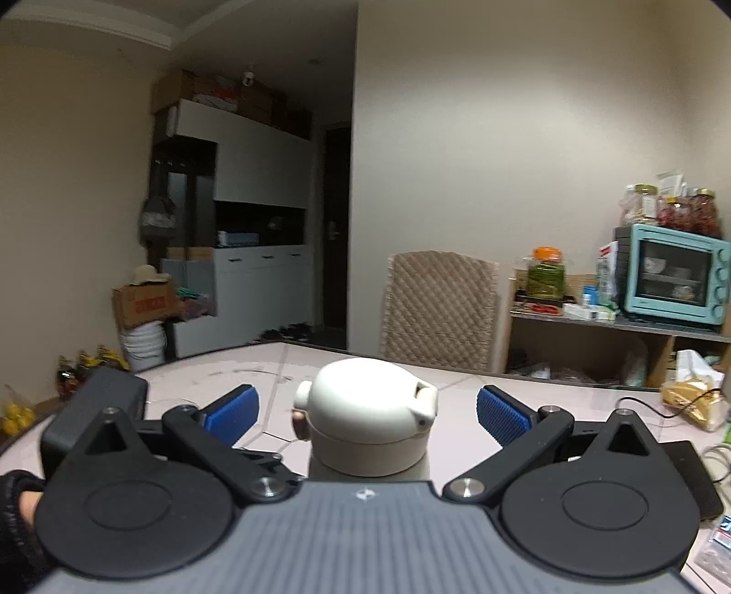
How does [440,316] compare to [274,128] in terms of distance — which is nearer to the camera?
[440,316]

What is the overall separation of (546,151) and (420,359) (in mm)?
1001

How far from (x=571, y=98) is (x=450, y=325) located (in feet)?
3.64

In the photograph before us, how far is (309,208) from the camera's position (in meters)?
3.28

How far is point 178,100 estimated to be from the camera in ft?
5.68

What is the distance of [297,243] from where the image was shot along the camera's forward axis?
3304 millimetres

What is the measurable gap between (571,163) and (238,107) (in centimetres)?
237.4

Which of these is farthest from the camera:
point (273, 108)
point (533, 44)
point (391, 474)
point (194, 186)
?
point (273, 108)

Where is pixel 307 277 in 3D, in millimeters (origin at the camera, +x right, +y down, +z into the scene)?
(-593, -302, 3345)

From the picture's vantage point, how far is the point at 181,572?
33 millimetres

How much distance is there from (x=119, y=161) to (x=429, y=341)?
2.30 metres

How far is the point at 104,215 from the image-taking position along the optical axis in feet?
5.63

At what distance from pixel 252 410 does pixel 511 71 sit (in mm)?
1589

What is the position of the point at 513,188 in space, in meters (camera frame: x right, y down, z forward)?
(0.589, -0.479, 1.225)

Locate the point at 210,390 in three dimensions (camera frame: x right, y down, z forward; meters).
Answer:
(-0.268, 0.142, 0.529)

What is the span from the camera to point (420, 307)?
131.6 cm

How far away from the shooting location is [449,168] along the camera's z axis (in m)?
1.32

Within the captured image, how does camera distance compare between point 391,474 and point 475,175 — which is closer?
point 391,474

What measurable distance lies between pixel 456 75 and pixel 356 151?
599 mm

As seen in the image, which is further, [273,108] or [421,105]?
[273,108]

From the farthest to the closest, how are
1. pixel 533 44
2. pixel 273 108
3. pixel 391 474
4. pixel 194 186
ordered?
pixel 273 108
pixel 194 186
pixel 533 44
pixel 391 474

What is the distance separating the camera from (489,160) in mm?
1245

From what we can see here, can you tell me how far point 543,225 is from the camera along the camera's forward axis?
1.20m
